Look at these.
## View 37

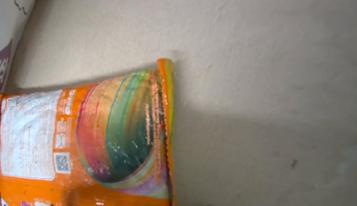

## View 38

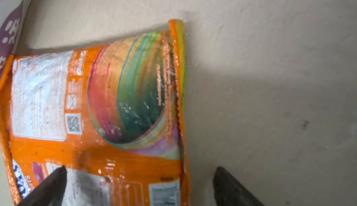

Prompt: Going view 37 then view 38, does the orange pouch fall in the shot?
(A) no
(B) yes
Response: A

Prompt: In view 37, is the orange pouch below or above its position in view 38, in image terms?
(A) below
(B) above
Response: A

